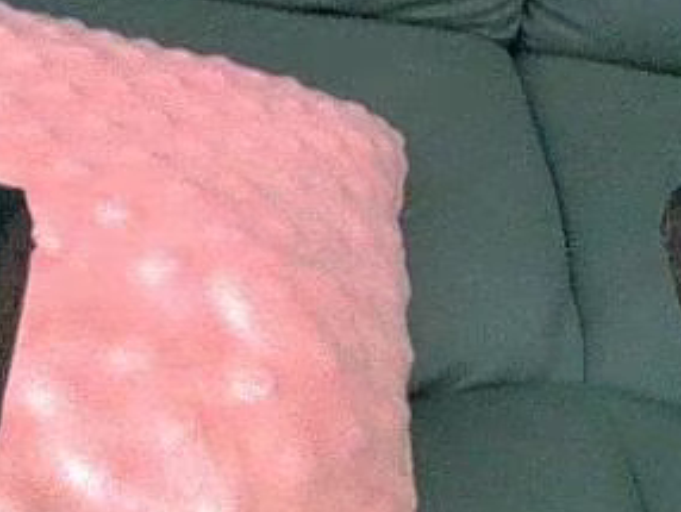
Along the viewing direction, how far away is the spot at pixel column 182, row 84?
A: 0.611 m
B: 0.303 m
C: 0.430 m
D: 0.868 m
B

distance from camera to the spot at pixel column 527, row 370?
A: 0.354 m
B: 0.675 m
A

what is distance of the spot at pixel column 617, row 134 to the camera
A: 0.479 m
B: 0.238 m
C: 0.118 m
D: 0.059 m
A

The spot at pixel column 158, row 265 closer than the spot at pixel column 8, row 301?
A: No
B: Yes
A

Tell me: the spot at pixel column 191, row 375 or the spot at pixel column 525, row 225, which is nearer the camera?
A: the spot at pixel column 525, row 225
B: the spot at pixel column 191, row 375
B

